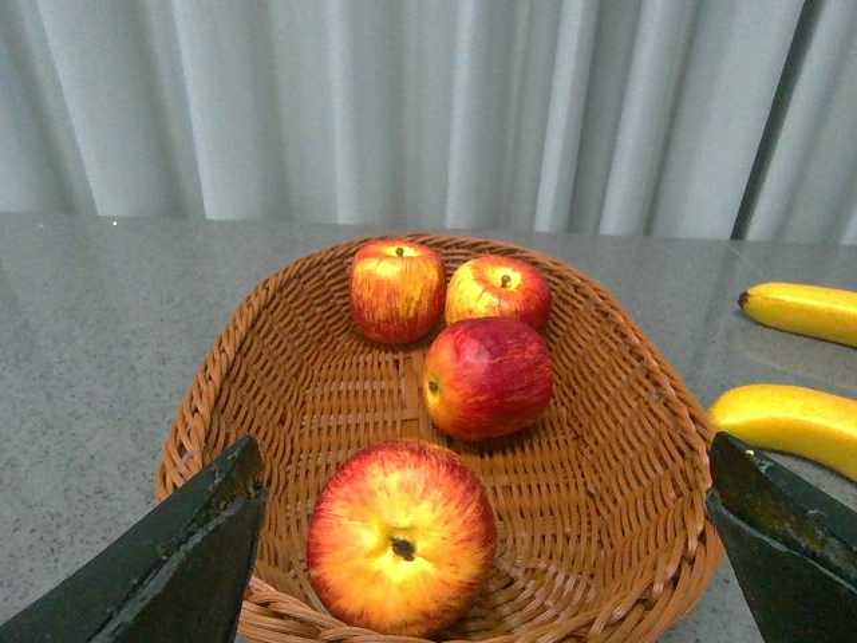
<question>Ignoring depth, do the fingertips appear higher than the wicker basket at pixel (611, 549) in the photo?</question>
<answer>Yes.</answer>
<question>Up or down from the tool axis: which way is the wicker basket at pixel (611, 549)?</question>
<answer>Down.</answer>
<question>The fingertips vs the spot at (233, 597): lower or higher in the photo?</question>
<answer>Higher.</answer>
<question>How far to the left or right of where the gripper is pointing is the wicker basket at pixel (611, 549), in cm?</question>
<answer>7.3 cm to the right.</answer>
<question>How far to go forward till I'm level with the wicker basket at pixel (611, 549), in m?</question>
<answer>0.079 m.</answer>
